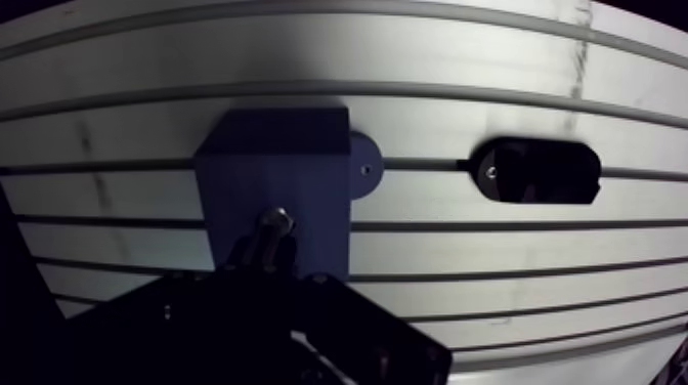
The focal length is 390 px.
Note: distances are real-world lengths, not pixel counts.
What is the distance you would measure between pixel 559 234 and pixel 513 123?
113 millimetres

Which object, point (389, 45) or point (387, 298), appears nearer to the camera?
point (389, 45)

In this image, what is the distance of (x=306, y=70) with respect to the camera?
221 millimetres

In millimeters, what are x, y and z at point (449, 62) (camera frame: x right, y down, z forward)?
(66, -84, 217)

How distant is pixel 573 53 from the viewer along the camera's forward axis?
0.209 metres

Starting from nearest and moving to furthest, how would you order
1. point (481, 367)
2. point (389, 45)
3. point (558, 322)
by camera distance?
1. point (389, 45)
2. point (558, 322)
3. point (481, 367)

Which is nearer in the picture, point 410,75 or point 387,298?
point 410,75

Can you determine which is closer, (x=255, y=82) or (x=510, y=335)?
(x=255, y=82)

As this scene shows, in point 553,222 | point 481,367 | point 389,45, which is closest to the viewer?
point 389,45

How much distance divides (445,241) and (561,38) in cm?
16.8

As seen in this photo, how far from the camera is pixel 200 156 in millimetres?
175

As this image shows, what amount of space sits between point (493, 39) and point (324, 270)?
0.168 meters

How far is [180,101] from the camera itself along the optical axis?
23.1 cm

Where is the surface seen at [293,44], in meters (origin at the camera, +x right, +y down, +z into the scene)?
(-0.027, -0.092, 0.213)

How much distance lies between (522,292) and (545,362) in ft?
0.426

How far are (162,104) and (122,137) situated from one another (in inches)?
1.67

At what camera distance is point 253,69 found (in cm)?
22.0

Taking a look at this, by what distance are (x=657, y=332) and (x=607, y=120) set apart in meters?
0.352

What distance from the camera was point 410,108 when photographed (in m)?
0.234

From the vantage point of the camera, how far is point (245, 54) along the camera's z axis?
21.6 centimetres

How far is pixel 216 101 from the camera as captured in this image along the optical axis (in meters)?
0.231

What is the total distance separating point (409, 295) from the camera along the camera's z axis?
0.316 m

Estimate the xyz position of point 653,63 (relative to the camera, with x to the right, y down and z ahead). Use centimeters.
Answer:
(23.0, -10.2, 20.6)
